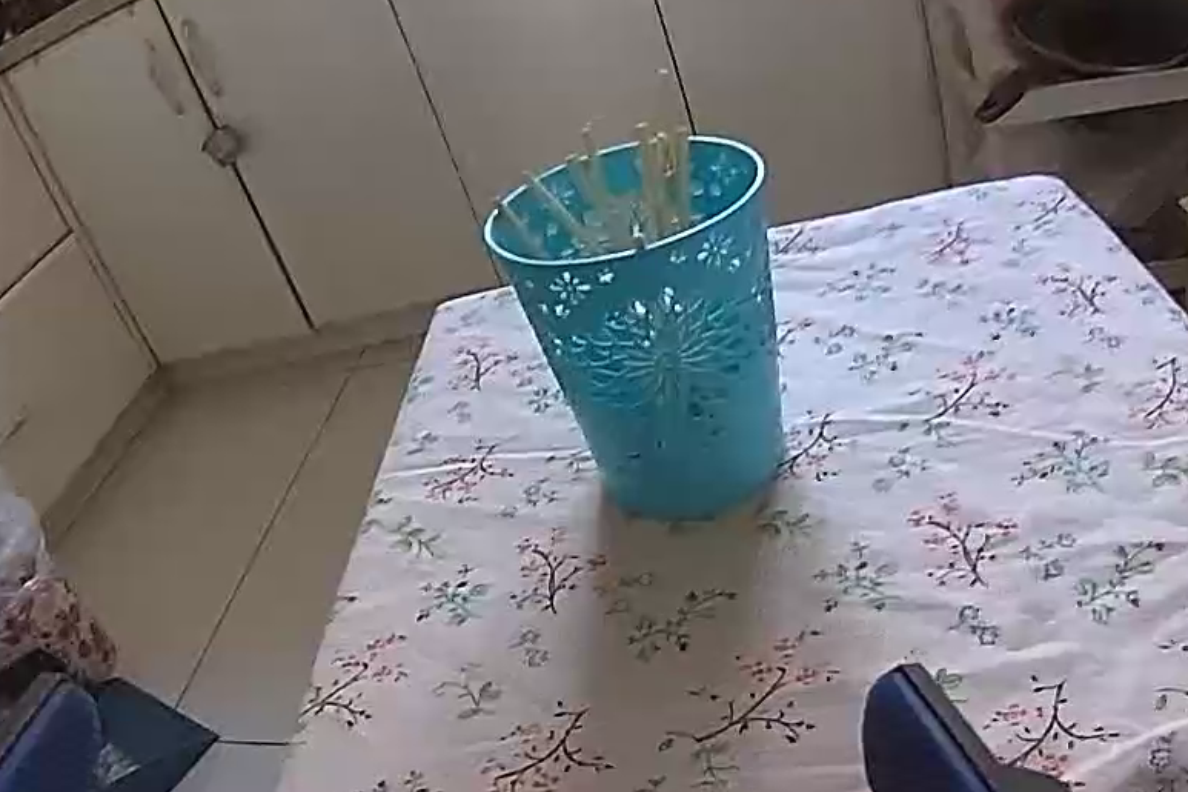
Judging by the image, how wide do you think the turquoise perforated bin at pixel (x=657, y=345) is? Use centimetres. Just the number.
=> 11.2
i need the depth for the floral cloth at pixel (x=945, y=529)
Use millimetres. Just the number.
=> 400
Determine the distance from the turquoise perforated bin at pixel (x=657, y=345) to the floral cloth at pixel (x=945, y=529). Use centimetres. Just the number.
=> 16.2
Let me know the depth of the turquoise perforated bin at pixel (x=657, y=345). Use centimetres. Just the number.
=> 40.6
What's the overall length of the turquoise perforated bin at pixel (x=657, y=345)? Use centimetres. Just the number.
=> 19.5
